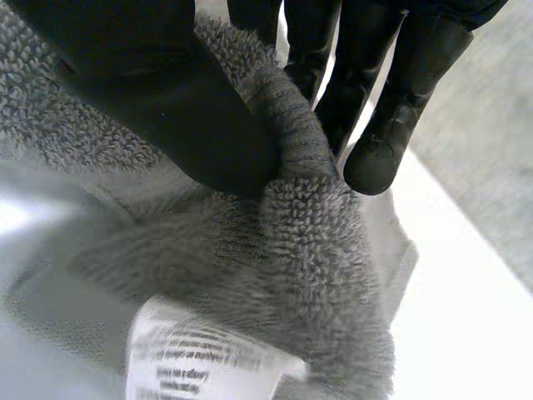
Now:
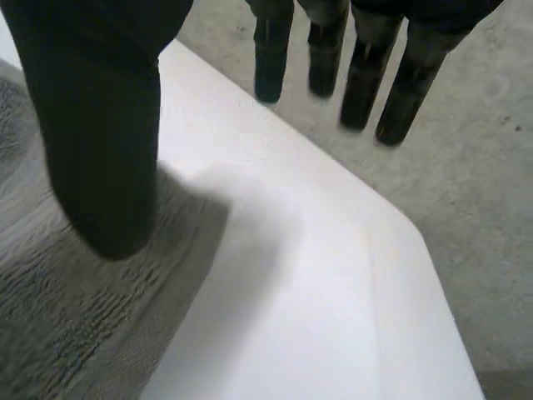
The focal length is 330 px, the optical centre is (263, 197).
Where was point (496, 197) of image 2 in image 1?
out of view
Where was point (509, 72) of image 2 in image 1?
out of view
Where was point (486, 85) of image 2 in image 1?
out of view
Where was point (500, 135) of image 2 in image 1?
out of view
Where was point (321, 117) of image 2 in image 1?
[476, 191]
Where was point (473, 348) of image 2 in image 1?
out of view
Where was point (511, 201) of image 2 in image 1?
out of view
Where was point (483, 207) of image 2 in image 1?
out of view
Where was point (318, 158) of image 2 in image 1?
[461, 234]
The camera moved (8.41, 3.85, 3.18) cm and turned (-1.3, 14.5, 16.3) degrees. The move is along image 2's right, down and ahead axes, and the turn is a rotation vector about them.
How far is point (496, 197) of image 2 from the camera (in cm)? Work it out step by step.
Match in image 1: out of view, so can't triangulate
Depth by eye ≈ 54.3 cm
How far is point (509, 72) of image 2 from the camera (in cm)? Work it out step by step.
Match in image 1: out of view, so can't triangulate
Depth by eye ≈ 46.9 cm
